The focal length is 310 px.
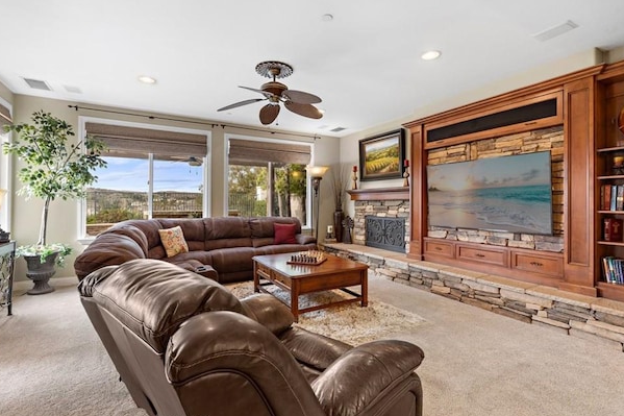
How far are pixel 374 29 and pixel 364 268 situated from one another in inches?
88.5

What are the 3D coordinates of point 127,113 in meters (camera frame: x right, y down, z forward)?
(-2.83, -1.46, 4.90)

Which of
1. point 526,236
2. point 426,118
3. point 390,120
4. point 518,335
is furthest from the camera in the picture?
point 390,120

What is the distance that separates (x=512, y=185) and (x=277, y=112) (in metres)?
2.73

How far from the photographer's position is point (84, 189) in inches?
178

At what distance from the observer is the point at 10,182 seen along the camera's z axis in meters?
4.20

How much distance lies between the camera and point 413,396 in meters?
1.11

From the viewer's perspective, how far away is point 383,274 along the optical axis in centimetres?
482

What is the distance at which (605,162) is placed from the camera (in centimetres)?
293

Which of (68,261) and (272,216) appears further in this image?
(272,216)

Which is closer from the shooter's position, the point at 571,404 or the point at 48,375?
the point at 571,404

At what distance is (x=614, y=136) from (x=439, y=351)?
104 inches

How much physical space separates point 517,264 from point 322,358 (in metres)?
3.08

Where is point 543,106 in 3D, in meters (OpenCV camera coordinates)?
(2.46, -1.07, 3.29)

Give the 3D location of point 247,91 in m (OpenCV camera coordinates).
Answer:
(-0.84, -1.52, 4.12)

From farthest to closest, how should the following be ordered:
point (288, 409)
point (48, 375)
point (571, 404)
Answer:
point (48, 375), point (571, 404), point (288, 409)

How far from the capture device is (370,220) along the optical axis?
19.4 feet

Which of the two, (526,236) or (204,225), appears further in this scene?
(204,225)

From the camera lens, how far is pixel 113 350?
148cm

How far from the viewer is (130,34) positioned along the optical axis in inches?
108

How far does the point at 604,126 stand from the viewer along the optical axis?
293 cm

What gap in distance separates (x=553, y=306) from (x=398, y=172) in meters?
2.98

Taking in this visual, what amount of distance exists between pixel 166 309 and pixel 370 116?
5.03 m
